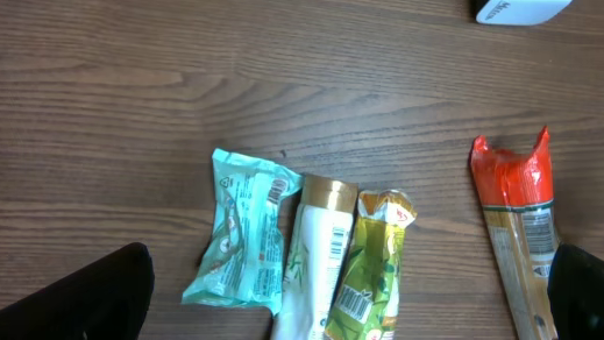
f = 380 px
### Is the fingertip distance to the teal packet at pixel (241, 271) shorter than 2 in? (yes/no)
yes

